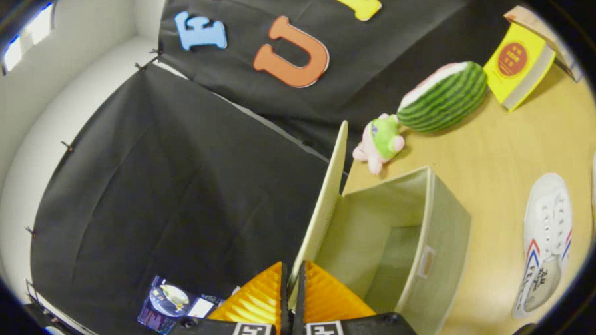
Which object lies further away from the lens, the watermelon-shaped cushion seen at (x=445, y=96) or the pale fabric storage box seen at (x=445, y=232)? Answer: watermelon-shaped cushion
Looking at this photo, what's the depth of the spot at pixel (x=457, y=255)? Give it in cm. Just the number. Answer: 22.2
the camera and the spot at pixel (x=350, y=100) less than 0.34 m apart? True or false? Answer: false
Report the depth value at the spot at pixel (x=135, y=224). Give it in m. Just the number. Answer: 0.756
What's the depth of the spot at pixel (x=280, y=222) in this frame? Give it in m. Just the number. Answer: 0.990
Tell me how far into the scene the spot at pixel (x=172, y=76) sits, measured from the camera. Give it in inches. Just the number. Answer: 36.2
